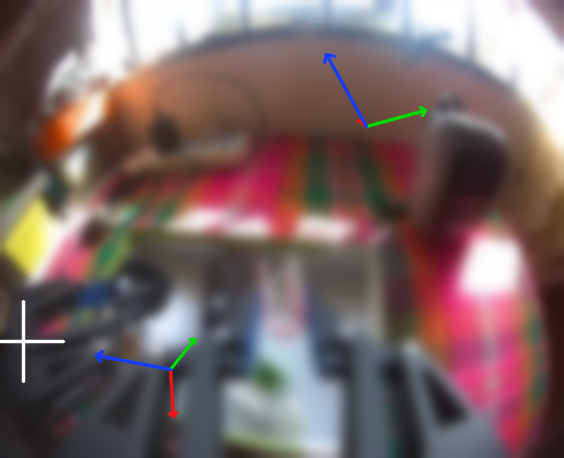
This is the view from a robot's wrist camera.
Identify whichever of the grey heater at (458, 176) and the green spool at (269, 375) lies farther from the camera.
The grey heater
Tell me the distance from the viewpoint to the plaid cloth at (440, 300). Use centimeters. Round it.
15 centimeters
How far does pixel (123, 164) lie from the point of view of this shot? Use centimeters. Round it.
43 centimeters
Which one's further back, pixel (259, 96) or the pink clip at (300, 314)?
Pixel (259, 96)
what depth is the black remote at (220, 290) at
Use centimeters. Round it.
15 centimeters
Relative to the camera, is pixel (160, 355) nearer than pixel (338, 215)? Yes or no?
Yes
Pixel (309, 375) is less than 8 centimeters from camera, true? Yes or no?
No
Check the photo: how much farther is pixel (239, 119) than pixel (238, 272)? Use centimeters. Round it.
21 centimeters
